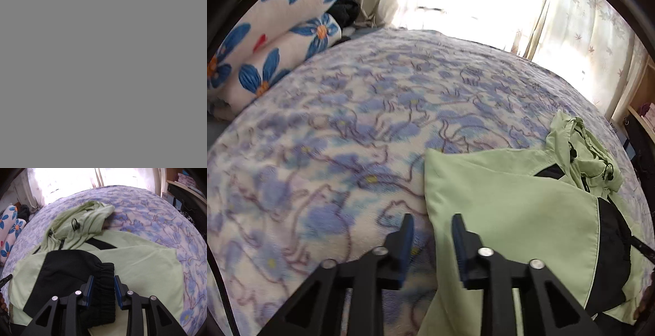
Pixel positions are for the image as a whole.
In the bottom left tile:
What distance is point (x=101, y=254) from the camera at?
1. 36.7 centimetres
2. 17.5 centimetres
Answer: 2
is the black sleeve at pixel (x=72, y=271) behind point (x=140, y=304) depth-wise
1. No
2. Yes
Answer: 2
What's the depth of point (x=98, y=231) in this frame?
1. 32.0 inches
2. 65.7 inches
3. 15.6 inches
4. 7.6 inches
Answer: 4
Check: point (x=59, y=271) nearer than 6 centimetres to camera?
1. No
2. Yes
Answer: 1
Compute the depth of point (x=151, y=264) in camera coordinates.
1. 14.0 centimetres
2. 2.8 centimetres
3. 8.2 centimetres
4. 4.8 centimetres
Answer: 1
